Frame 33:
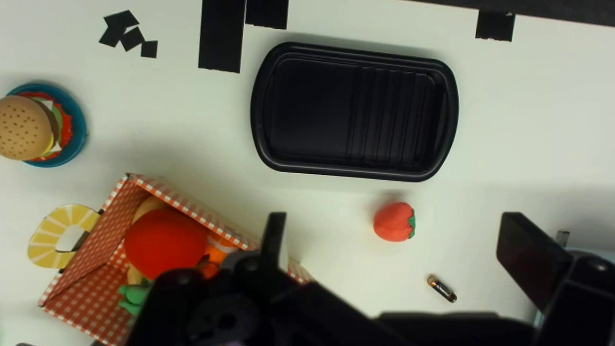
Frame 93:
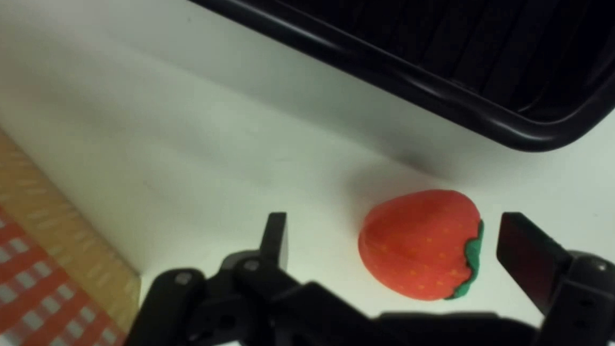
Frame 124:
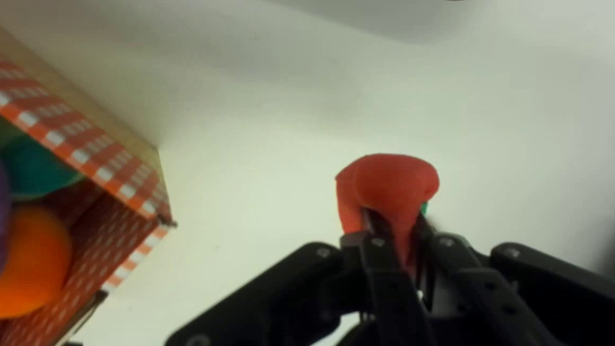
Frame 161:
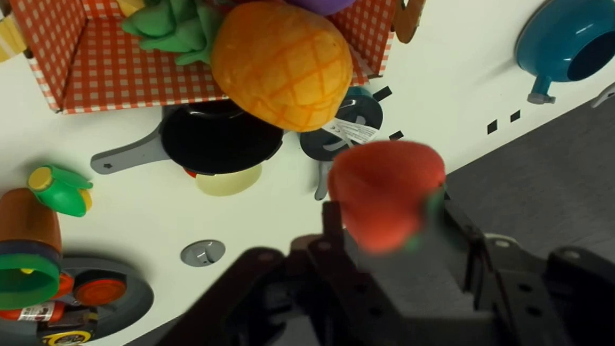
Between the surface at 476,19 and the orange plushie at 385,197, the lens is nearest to the orange plushie at 385,197.
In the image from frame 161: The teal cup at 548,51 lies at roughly 19.4in from the camera.
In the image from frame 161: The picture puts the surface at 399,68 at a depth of 19.6in.
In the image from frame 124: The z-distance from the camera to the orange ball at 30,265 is 7.3in.
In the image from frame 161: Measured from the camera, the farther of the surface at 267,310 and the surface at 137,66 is the surface at 137,66.
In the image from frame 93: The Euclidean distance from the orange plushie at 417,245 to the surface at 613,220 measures 5.0in.
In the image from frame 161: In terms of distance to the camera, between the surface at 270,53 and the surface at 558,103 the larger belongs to the surface at 558,103.
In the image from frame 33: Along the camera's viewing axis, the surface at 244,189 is 20.4in out.
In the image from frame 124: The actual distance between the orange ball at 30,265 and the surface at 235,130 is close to 5.0in.
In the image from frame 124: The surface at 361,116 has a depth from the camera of 10.0in.
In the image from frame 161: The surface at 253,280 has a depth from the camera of 4.2in.
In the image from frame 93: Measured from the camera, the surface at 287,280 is 4.2in away.
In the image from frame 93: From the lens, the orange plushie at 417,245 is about 6.3in away.
